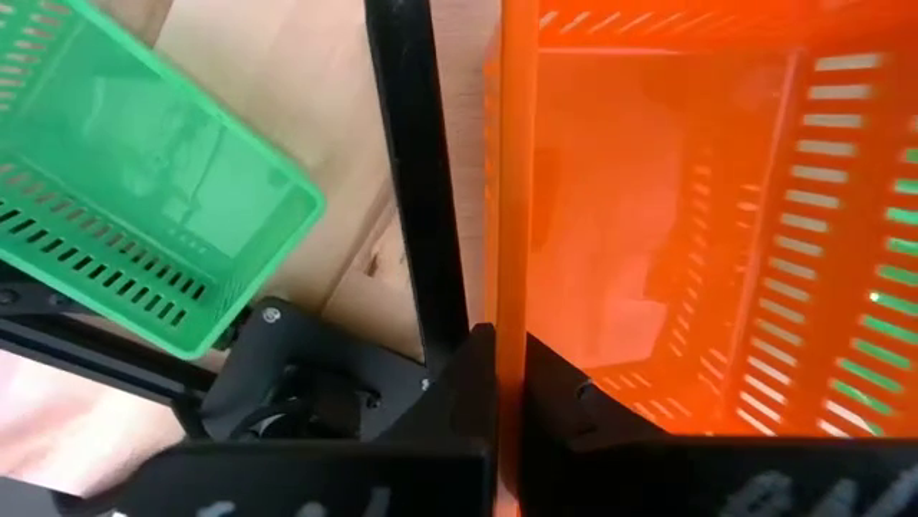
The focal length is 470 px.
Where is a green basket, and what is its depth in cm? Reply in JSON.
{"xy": [161, 208], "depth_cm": 25.5}
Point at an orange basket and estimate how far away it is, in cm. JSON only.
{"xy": [712, 165], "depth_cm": 20.9}
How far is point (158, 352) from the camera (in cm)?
27.6
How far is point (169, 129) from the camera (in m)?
0.241
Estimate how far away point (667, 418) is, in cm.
24.6
